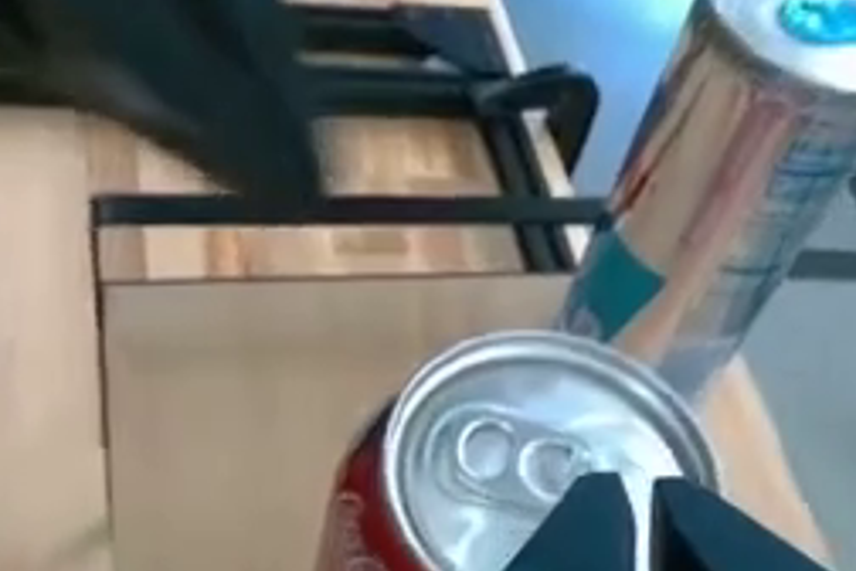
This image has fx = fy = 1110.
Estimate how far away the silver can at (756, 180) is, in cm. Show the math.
Actual size: about 4.9 cm
Edges: (642, 118), (821, 215)
Apparent size = sqrt((821 - 642)^2 + (215 - 118)^2) = 204 px
Depth = focal length * actual size / apparent size = 1110 * 4.9 / 204 = 26.7 cm
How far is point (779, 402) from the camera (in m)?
1.75
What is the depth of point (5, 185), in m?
0.52
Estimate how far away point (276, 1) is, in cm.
13.9
